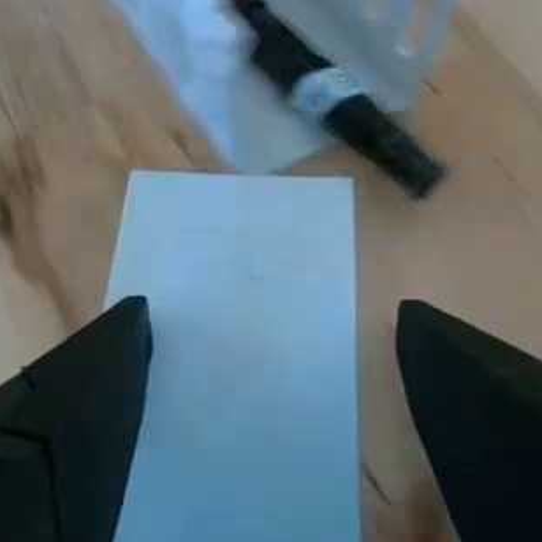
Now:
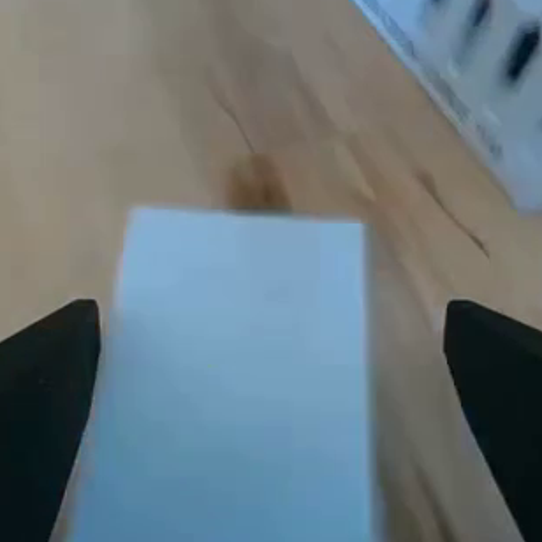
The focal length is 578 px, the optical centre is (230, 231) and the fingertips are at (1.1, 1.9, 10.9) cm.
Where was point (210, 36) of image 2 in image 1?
out of view
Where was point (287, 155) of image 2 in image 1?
[46, 131]
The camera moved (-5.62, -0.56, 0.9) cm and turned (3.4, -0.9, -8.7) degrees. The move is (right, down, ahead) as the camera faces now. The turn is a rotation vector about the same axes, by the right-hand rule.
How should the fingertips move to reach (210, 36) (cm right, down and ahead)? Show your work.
In image 1: out of view, so can't triangulate
Depth ≈ 16.4 cm
Right of the camera = (x - centre x) · depth / focal length = (210 - 230) · 16.4 / 578 = -0.6 cm
Down from the camera = (y - centre y) · depth / focal length = (36 - 231) · 16.4 / 578 = -5.5 cm
Offset = (right, down, depth) - fingertips = (-0.6, -5.5, 16.4) - (1.1, 1.9, 10.9) = (-1.7, -7.4, 5.5) cm
If I closed now, would that point be between the fingertips? no
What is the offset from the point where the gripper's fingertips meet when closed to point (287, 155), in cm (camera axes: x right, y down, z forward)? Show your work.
In image 1: (46, 131)
Lens distortion: small
Corrected for the turn = (46, 131) rotated by (-3.4, 0.9, 8.7) degrees = (72, 141)
Shift in x = 72 - 287 = -215 px
Pixels from centre = 72 - 230 = -158 px
Depth = (focal length · move right - pixels from centre · move ahead) / shift = (578 · (-5.62) - (-158) · 0.9) / (-215) = (-3248.36 - (-142.2)) / (-215) = -3106.16 / (-215) = 14.4 cm
Right of the camera = (x - centre x) · depth / focal length = (287 - 230) · 14.4 / 578 = 1.4 cm
Down from the camera = (y - centre y) · depth / focal length = (155 - 231) · 14.4 / 578 = -1.9 cm
Offset = (right, down, depth) - fingertips = (1.4, -1.9, 14.4) - (1.1, 1.9, 10.9) = (0.3, -3.8, 3.5) cm
If I closed now, would that point be between the fingertips? no
